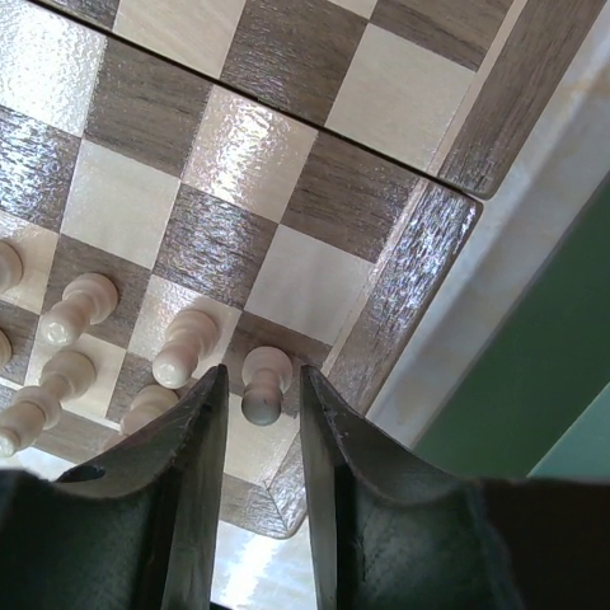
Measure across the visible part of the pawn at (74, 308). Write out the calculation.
True size ≈ 1.2 cm
Edges: (62, 296), (91, 325)
Apparent size = √((91 - 62)² + (325 - 296)²) = 41 px
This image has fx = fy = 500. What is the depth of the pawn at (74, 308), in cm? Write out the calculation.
Depth = focal length × true size / apparent size = 500 × 1.2 / 41 = 14.6 cm
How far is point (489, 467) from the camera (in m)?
0.147
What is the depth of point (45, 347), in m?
0.169
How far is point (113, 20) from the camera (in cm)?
13.0
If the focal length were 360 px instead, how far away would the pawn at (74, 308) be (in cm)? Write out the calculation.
Depth = focal length × true size / apparent size = 360 × 1.2 / 41 = 10.5 cm
